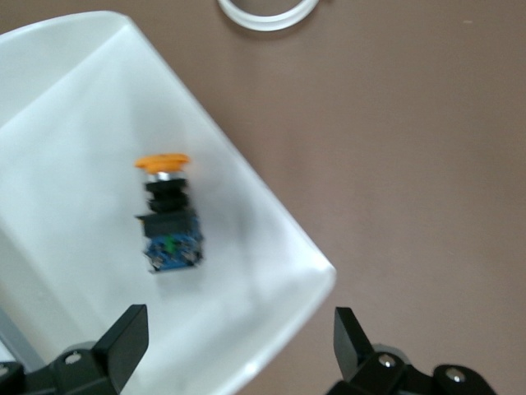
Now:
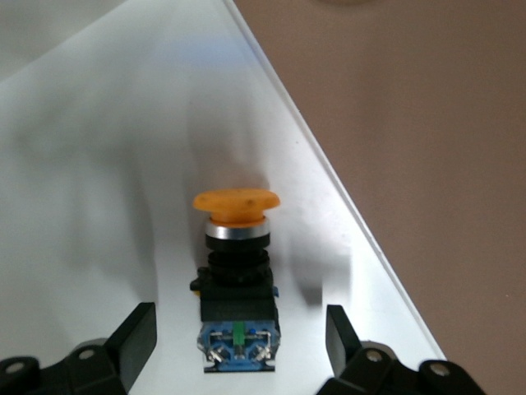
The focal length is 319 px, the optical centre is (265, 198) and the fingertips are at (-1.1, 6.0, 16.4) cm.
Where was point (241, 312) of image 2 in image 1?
[170, 229]
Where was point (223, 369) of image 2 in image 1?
[163, 269]
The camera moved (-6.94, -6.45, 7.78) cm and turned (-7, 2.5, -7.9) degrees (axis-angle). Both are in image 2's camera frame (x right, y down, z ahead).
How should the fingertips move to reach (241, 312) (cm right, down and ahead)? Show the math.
Match in image 1: (170, 229)
Lens distortion: small
Corrected for the turn = (170, 229) rotated by (7, -2.5, 7.9) degrees = (154, 176)
Disparity in y = 176 - 312 = -136 px
Pixels from centre = 176 - 198 = -22 px
Depth = (focal length × move down - pixels from centre × move ahead) / disparity = (319 × (-6.45) - (-22) × 7.78) / (-136) = (-2057.55 - (-171.16)) / (-136) = -1886.39 / (-136) = 13.9 cm
Right of the camera = (x - centre x) × depth / focal length = (241 - 265) × 13.9 / 319 = -1.0 cm
Down from the camera = (y - centre y) × depth / focal length = (312 - 198) × 13.9 / 319 = 5.0 cm
Offset = (right, down, depth) - fingertips = (-1.0, 5.0, 13.9) - (-1.1, 6.0, 16.4) = (0.1, -1.0, -2.5) cm
Between the fingers? maybe
